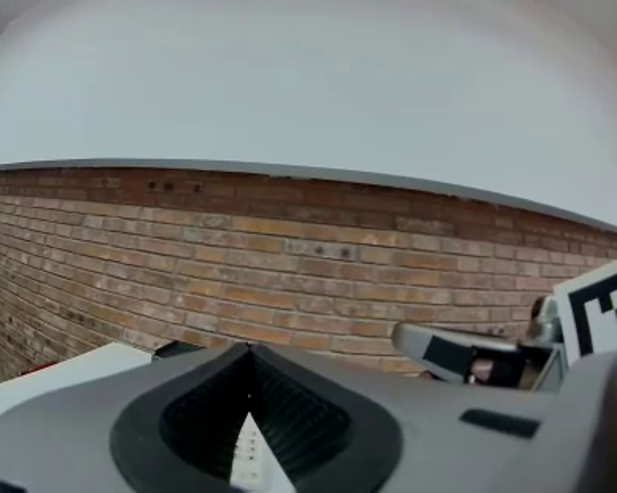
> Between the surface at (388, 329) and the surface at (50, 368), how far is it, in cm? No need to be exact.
104 cm.
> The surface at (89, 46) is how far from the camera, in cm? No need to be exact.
64 cm.
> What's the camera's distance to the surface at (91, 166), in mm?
676 mm.
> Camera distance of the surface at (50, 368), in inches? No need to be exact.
15 in.
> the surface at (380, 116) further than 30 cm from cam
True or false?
True.
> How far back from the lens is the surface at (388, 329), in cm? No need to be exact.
80 cm.
